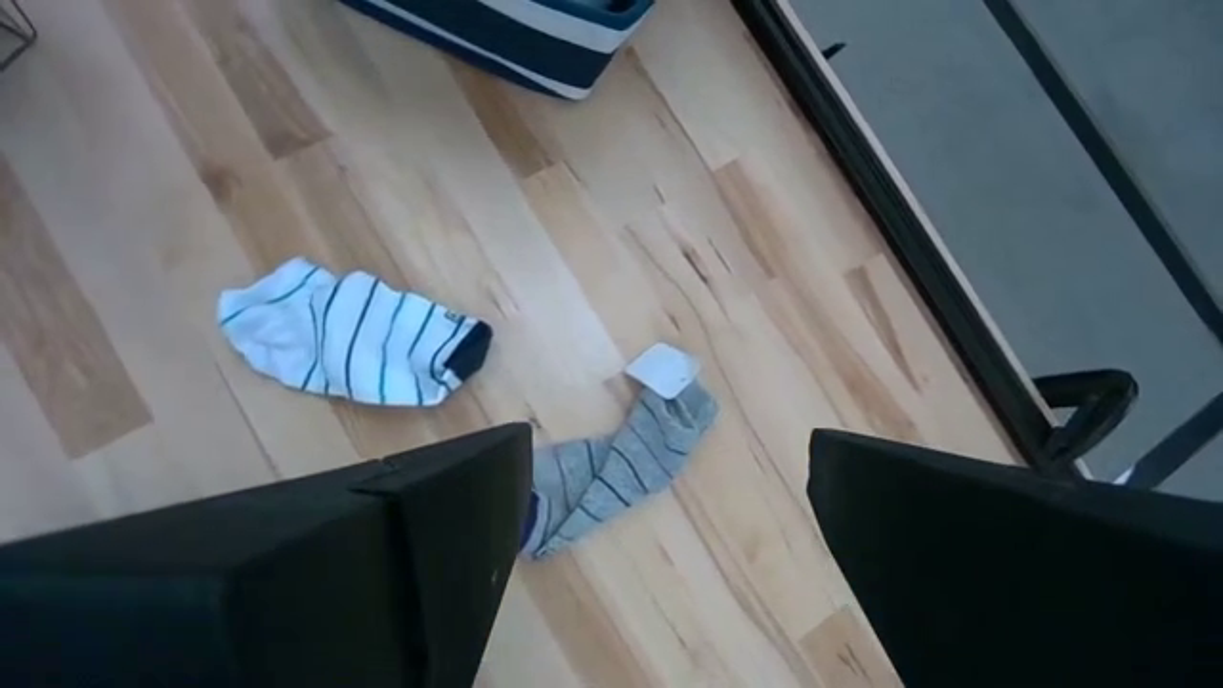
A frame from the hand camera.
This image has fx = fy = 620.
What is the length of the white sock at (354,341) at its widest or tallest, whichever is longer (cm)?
15.3 centimeters
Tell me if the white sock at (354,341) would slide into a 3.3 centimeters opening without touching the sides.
no
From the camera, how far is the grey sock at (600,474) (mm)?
390 millimeters
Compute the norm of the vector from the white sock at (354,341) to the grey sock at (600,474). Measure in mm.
169 millimeters
